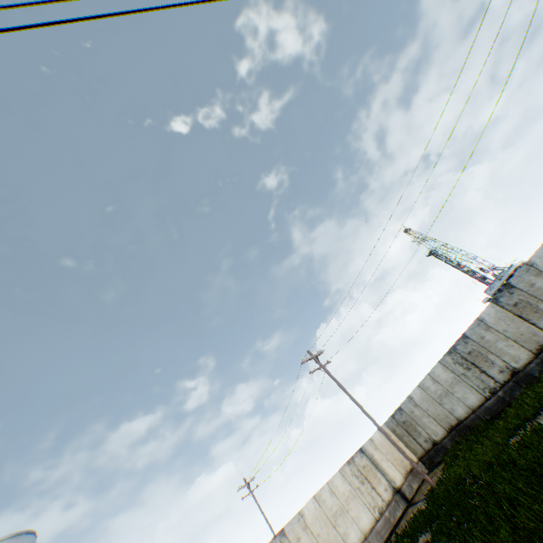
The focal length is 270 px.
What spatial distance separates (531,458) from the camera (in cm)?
748

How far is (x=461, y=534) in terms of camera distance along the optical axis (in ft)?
26.9

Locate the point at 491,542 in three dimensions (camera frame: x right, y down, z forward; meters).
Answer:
(4.89, 6.03, 6.04)

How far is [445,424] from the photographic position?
17.3 metres

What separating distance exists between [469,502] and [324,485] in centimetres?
900

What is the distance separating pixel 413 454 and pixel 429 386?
5.63 meters

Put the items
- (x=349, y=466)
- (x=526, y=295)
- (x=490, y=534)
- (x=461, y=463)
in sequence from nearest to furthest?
1. (x=490, y=534)
2. (x=461, y=463)
3. (x=526, y=295)
4. (x=349, y=466)

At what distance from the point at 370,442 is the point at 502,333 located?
1117 cm

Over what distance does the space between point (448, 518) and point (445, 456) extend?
22.2 ft

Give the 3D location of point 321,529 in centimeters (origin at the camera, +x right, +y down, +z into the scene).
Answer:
(264, 1347, 1420)

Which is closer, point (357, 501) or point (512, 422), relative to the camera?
point (512, 422)

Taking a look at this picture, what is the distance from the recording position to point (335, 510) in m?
15.1

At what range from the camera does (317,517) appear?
47.7 ft

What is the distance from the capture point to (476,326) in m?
15.3

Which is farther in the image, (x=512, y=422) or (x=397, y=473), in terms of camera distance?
(x=397, y=473)

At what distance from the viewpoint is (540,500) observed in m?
6.32

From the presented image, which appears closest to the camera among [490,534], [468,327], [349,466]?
[490,534]

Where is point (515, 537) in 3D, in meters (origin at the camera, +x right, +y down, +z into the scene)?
(5.30, 5.78, 5.90)

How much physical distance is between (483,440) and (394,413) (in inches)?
302

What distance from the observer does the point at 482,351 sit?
1529cm

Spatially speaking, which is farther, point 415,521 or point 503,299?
point 503,299

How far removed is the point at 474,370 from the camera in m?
15.7

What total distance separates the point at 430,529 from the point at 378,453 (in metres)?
8.47
